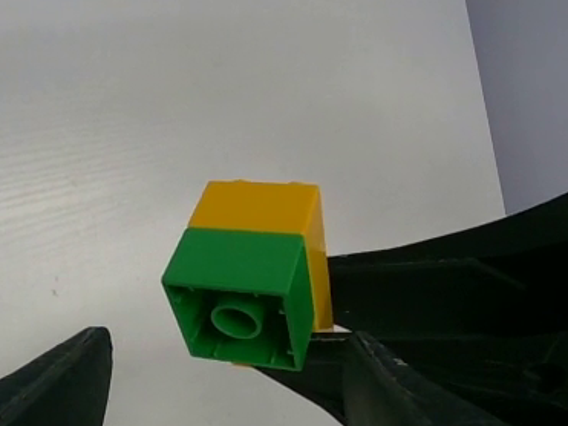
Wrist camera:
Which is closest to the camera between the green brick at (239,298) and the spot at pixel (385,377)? The spot at pixel (385,377).
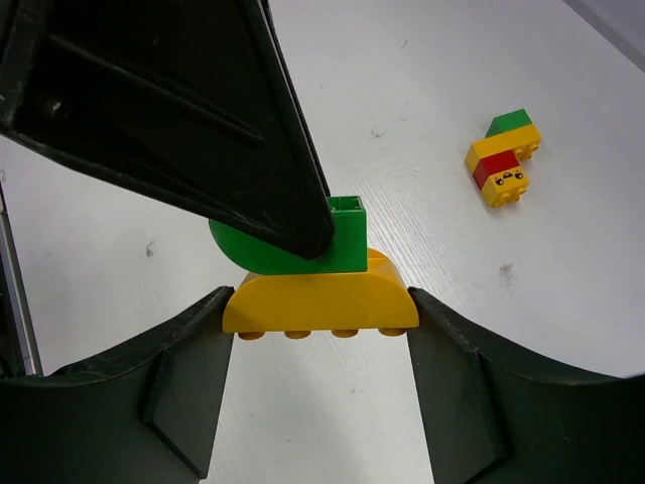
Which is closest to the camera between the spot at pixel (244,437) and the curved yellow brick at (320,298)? The curved yellow brick at (320,298).
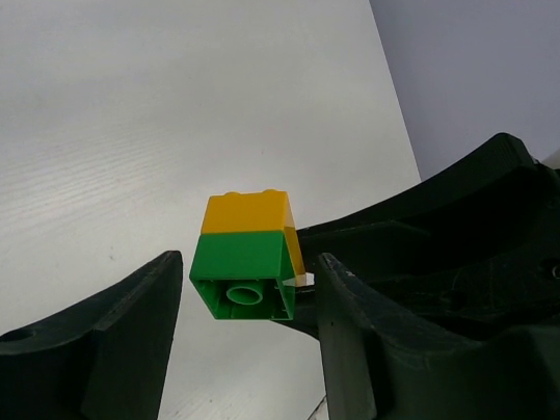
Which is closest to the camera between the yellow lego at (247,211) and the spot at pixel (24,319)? The yellow lego at (247,211).
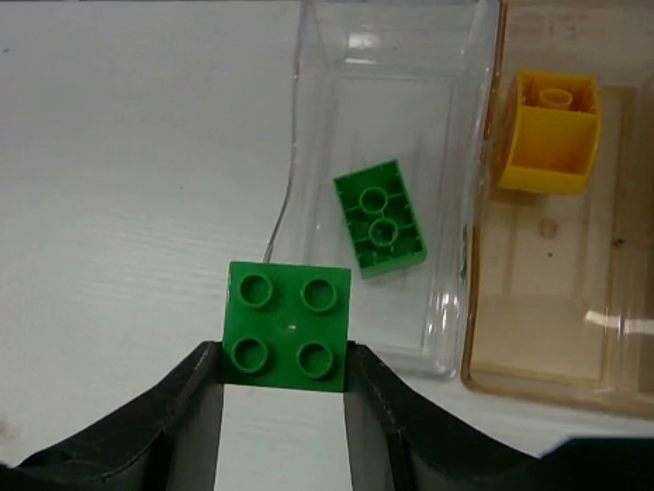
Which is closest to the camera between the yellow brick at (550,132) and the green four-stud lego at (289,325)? The green four-stud lego.
